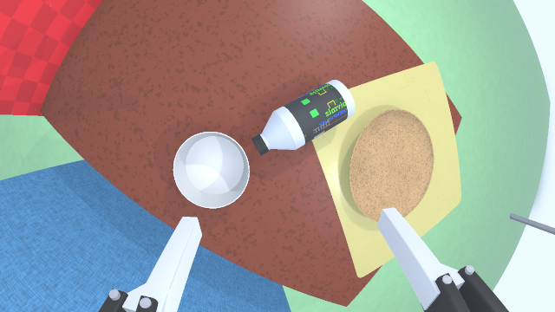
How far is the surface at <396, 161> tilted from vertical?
90 deg.

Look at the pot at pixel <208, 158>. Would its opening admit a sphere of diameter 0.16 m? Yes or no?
No.

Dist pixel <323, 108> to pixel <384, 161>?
0.19 m.

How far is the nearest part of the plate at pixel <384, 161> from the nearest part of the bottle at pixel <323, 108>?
0.04 m.

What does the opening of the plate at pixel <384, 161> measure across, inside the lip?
0.22 m.

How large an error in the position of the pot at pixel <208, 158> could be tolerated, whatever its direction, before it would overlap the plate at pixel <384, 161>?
0.17 m.

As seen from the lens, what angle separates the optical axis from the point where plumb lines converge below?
12 deg.

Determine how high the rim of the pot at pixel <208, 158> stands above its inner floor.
0.05 m.

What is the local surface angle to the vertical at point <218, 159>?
90 deg.

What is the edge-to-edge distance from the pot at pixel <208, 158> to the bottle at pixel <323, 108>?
0.02 m.

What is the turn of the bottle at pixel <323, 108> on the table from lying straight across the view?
30 deg.

